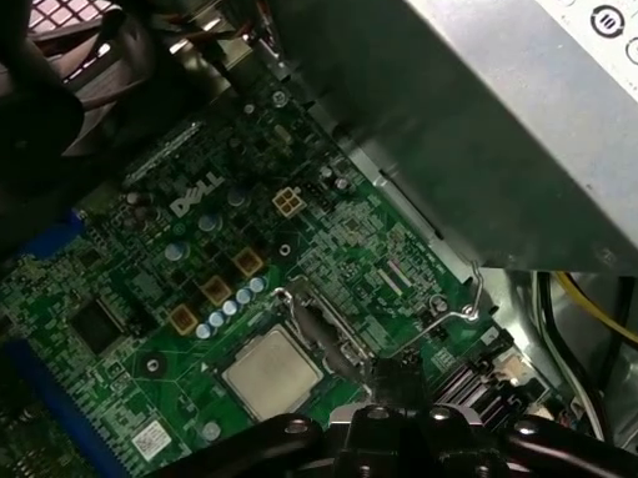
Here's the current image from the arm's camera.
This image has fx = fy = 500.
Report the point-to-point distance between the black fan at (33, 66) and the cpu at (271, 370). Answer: 146 millimetres
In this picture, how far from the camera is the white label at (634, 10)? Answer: 93 millimetres
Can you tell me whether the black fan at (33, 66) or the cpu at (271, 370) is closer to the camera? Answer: the black fan
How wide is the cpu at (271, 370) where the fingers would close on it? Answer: 33 millimetres
